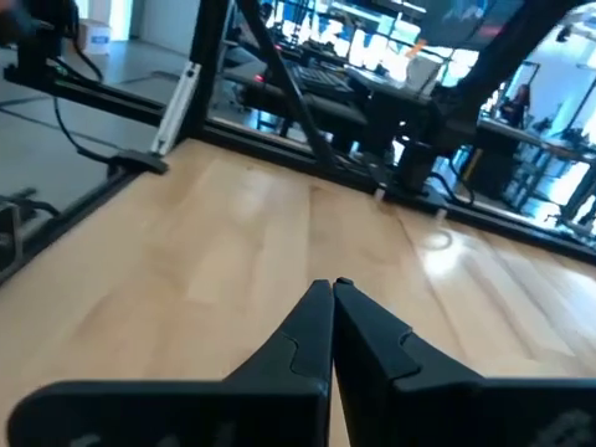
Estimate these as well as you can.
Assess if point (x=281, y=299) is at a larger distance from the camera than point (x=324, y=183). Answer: no
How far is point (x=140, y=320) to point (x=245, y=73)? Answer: Going straight from point (x=140, y=320) to point (x=245, y=73) covers 753 mm.
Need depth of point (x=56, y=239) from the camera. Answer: The scene depth at point (x=56, y=239) is 299 mm.
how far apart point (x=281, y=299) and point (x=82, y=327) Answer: The estimated distance from point (x=82, y=327) to point (x=281, y=299) is 141 mm.
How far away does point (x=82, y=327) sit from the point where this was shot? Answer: The z-distance from the camera to point (x=82, y=327) is 234 mm.
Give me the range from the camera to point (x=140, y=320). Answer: Point (x=140, y=320) sits 252 mm from the camera.
